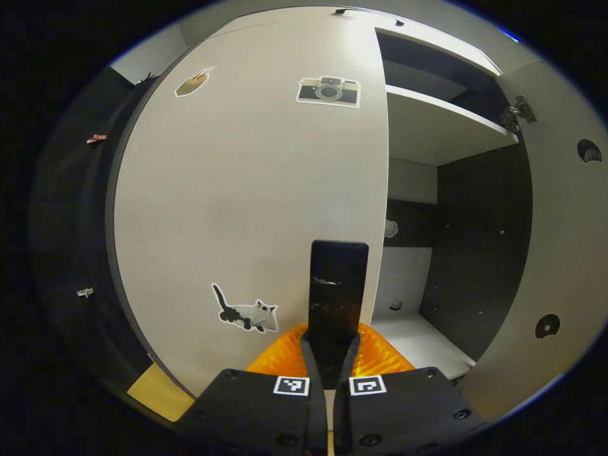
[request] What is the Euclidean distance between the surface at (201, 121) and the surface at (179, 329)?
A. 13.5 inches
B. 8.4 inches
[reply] B. 8.4 inches
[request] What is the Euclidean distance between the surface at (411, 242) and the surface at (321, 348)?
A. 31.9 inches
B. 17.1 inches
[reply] B. 17.1 inches
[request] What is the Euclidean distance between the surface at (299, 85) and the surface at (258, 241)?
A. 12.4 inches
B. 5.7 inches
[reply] B. 5.7 inches
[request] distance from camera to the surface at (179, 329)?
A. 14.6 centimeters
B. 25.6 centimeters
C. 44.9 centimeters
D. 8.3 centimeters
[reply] A. 14.6 centimeters
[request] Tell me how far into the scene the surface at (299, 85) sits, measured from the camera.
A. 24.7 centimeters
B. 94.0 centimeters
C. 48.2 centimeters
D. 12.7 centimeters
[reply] D. 12.7 centimeters
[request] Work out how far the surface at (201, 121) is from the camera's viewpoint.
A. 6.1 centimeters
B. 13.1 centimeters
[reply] B. 13.1 centimeters
